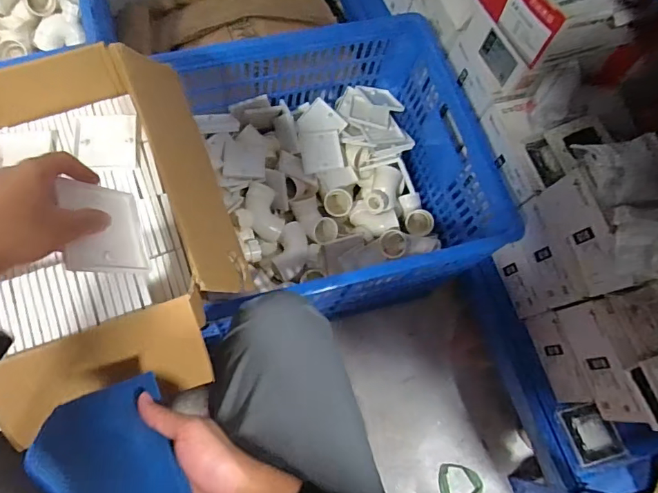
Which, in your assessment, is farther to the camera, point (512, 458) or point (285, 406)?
point (512, 458)

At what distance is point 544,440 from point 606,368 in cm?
20.4

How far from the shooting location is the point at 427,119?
924mm

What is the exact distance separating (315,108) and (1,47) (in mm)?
601

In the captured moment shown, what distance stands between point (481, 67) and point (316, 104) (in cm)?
31.4

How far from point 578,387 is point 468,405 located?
288 mm

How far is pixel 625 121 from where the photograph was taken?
0.824m

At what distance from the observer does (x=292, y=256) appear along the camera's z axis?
0.884 m

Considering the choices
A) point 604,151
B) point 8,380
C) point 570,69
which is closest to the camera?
point 8,380

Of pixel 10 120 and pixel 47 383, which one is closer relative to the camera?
pixel 47 383

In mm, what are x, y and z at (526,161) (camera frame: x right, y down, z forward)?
(321, -143, 815)

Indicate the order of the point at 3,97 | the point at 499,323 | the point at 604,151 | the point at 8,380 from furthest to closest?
the point at 499,323
the point at 604,151
the point at 3,97
the point at 8,380

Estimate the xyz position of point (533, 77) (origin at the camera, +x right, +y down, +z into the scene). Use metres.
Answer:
(0.319, -0.272, 0.781)

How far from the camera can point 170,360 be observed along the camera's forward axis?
1.605 feet

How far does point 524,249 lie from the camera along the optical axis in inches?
33.72

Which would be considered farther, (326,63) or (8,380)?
(326,63)

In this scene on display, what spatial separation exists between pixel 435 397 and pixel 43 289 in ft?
2.745

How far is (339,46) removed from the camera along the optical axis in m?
0.861

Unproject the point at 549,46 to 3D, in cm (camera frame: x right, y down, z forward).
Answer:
(31.0, -28.9, 70.4)

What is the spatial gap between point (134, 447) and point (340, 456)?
196 mm

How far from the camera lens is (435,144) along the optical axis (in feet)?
3.060

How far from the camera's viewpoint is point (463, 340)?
1.077 meters

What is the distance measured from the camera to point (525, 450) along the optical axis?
3.355 feet
